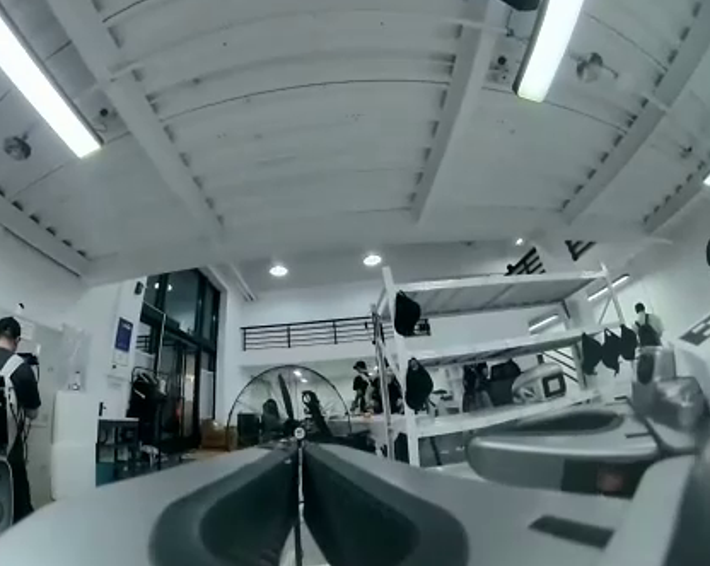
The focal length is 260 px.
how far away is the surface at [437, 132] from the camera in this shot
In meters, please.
1.799m, roughly.
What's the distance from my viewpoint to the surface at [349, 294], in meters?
It's 8.040m away.
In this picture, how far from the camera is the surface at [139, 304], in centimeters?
308.4cm.
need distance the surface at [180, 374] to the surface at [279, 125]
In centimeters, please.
Approximately 506.3cm.
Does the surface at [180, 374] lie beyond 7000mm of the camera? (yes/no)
no
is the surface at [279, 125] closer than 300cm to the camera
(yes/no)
yes
